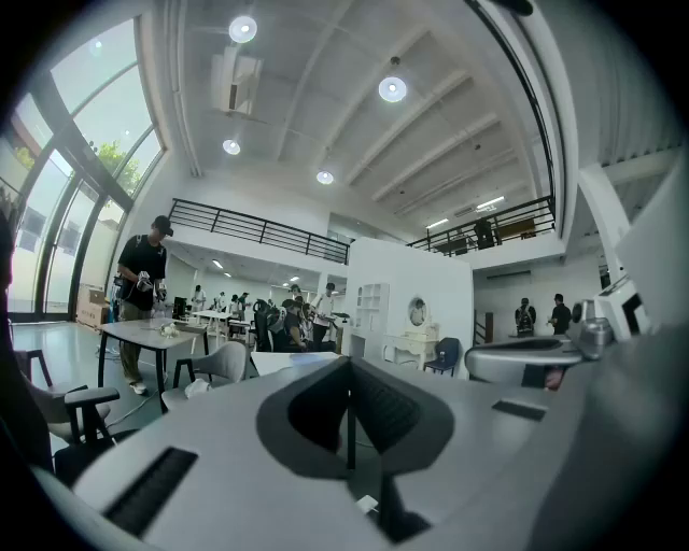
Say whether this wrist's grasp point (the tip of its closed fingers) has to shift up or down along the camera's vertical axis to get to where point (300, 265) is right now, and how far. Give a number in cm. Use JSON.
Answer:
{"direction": "up", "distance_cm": 45.6}

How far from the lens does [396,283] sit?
139.63 inches

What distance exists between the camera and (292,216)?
513.8 centimetres

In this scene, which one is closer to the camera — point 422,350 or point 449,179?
point 422,350

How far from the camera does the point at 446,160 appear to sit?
4.15 m

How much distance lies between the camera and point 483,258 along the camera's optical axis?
9.676ft

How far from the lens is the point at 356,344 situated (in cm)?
375.4

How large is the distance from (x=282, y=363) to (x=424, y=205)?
764.3 cm

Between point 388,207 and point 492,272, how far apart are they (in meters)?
5.22

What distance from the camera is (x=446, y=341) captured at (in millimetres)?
2270

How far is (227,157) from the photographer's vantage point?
13.452 feet

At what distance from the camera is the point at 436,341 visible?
2.40 m

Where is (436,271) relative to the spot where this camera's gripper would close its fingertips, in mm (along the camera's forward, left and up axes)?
(2656, -1685, 173)

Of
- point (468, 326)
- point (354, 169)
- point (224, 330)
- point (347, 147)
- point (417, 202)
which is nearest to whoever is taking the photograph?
point (468, 326)

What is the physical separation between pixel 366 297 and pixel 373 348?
129.6 centimetres

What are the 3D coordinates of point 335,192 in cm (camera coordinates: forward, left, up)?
(595.8, 38.1, 341.3)

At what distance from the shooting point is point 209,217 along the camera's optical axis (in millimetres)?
3837

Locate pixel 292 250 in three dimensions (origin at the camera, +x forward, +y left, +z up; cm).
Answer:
(493.2, 166.1, 88.4)

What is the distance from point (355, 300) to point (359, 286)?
16.62 inches

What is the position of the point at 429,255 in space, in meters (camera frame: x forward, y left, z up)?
(2.964, -1.651, 0.445)

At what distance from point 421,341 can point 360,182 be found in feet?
19.81

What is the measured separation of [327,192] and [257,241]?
326.6cm

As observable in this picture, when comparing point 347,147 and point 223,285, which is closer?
point 347,147

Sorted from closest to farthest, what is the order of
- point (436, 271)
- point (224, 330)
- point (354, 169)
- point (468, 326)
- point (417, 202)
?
point (468, 326), point (436, 271), point (224, 330), point (354, 169), point (417, 202)

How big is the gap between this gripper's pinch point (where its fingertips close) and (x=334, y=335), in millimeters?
4588

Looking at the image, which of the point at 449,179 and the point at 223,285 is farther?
the point at 223,285

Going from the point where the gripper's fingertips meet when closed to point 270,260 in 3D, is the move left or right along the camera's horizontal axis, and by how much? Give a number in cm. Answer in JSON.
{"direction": "left", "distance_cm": 219.6}
